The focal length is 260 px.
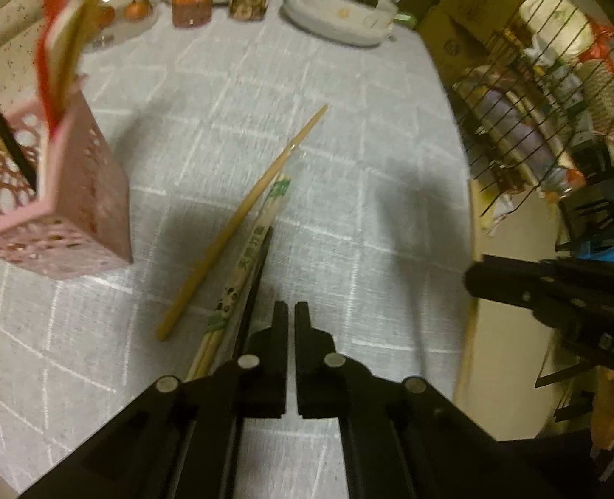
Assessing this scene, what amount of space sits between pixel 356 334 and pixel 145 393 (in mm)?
144

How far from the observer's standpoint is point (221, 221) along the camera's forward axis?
0.557 ft

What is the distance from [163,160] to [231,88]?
0.333 ft

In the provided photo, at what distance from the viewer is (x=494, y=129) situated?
1.189 ft

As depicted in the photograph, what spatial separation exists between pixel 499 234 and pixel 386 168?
58.8 cm

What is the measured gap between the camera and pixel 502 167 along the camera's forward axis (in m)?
0.380

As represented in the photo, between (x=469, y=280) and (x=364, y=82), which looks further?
(x=364, y=82)

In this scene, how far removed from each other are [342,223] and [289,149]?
2.92 inches

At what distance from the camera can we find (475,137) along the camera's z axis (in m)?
0.437

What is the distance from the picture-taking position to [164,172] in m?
0.167

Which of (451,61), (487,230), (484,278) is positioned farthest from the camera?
(451,61)

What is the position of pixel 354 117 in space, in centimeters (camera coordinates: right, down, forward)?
(4.9, -13.2, 23.6)

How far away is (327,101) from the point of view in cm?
23.3

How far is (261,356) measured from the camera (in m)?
0.083

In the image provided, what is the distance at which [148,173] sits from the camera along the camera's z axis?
0.535 ft

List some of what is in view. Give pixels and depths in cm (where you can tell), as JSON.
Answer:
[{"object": "black chopstick", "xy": [254, 279], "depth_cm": 16.4}, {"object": "grey checked tablecloth", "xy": [365, 155], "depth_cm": 22.5}, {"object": "long wooden chopstick", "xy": [233, 224], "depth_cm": 17.1}, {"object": "pink perforated holder", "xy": [51, 214]}]

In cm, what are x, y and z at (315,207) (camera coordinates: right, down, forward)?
(0.6, -3.2, 19.4)

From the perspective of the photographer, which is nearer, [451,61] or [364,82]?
[364,82]
